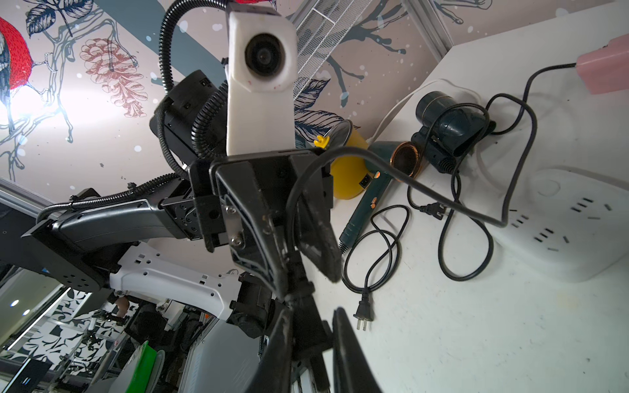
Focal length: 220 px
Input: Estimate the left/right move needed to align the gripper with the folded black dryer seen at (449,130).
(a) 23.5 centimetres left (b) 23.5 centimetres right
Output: (b)
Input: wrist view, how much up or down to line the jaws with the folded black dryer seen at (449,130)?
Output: 0.9 centimetres up.
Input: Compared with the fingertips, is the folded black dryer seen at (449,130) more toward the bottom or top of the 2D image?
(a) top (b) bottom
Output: (a)
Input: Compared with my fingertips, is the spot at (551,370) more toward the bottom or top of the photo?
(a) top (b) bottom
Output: (b)
